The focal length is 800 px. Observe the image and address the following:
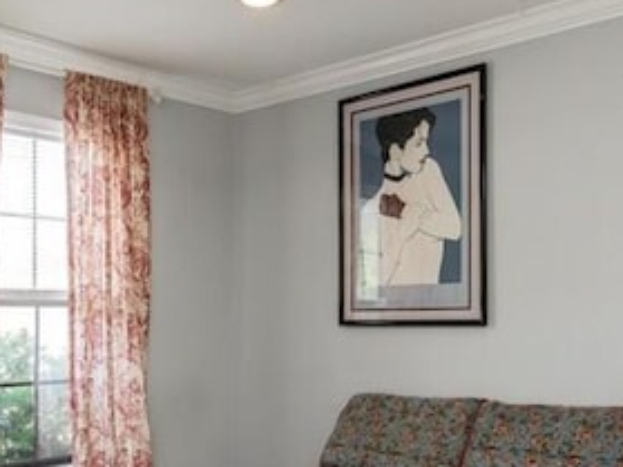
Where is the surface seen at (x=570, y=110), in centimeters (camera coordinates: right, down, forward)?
(102, -49, 335)

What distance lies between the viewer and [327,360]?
4.06m

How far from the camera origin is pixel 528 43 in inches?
137

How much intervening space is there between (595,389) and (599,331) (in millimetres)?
225

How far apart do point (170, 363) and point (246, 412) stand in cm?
56

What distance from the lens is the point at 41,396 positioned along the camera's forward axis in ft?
11.7

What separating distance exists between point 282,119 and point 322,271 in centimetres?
87

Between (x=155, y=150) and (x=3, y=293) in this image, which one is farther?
(x=155, y=150)

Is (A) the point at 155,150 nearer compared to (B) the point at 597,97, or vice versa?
(B) the point at 597,97

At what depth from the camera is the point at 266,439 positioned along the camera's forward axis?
4249 millimetres

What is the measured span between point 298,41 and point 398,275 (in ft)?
3.84

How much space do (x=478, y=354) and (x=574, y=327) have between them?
1.41ft

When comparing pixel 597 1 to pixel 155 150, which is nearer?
pixel 597 1

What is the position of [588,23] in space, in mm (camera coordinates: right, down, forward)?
(1074, -821, 3326)

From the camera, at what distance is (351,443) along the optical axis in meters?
3.56

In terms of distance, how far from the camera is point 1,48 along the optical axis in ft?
11.1

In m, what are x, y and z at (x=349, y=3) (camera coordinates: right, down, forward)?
(0.14, -0.91, 3.24)

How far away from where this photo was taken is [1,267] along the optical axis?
3.45 metres

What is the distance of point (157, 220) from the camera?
4074 mm

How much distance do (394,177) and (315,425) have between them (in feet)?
4.33

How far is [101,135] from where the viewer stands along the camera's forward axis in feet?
12.3
